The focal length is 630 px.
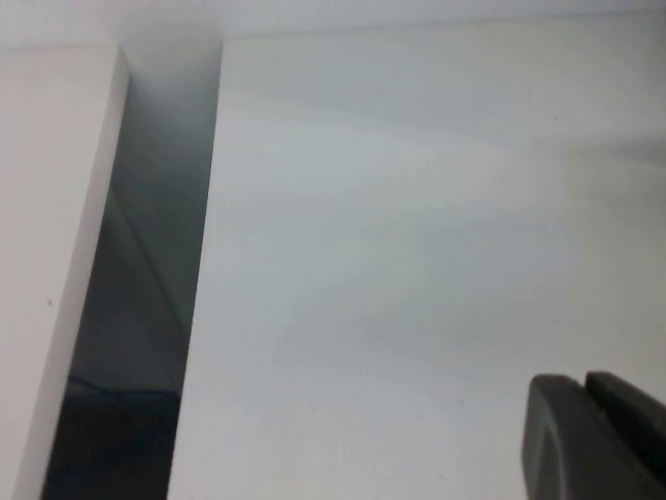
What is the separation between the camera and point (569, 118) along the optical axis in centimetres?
57.8

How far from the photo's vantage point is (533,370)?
1.350ft

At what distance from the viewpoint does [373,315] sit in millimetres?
444

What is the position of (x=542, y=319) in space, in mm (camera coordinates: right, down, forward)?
(148, 42, 437)

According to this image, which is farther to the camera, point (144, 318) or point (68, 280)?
point (144, 318)

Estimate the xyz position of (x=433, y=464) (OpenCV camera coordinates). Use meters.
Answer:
(0.061, 0.121, 0.372)

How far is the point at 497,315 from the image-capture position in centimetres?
44.1

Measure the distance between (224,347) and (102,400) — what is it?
4.034 ft

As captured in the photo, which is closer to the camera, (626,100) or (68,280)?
(68,280)

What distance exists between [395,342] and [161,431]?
118.6 centimetres

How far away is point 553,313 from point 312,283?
171 mm

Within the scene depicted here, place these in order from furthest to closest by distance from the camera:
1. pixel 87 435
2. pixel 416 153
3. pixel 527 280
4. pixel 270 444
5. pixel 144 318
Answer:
pixel 87 435 > pixel 144 318 > pixel 416 153 > pixel 527 280 > pixel 270 444

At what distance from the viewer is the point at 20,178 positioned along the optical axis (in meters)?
0.568

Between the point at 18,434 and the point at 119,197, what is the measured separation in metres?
0.543

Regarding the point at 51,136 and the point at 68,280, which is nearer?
the point at 68,280

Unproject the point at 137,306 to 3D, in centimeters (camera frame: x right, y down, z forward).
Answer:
(-33.9, 8.5, 111.9)

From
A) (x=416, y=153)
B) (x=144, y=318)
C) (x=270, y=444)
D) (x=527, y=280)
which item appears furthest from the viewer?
(x=144, y=318)

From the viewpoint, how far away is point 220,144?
57.7 centimetres

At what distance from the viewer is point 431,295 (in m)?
0.454

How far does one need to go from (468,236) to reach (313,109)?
20.9cm

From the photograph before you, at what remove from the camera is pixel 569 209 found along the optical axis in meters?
0.504

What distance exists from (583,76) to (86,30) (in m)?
0.519

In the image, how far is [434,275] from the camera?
466 millimetres
